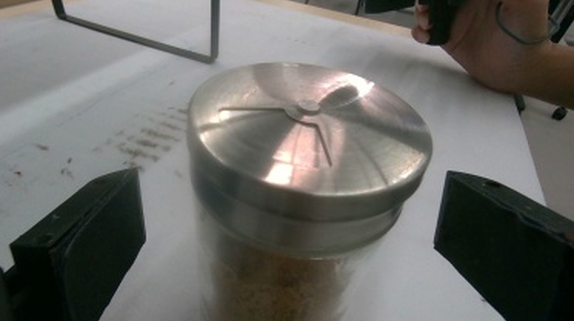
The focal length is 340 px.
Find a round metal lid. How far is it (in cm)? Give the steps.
Pixel: (311, 145)
Edges: (189, 117), (425, 167)
Span in pixels = sqrt((425 - 189)^2 + (167 - 117)^2) = 241 px
Real span: about 4.4 cm
Distance = focal length * real span / span in pixels = 340 * 4.4 / 241 = 6.2 cm
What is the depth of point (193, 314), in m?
0.14
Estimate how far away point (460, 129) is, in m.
0.27
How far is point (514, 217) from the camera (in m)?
0.07
